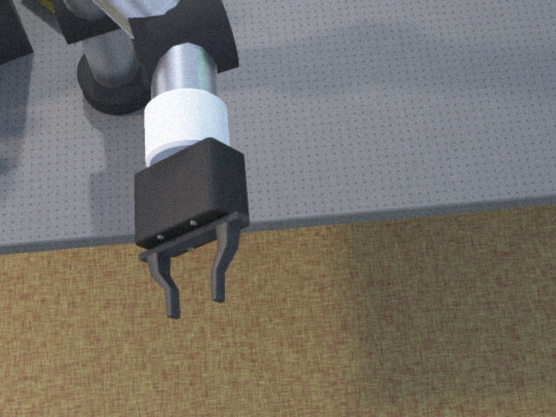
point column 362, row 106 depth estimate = 103.8 cm
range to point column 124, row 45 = 95.8 cm
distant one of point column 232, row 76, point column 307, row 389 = point column 307, row 389
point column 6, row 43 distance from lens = 104.1 cm
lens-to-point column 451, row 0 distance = 109.7 cm
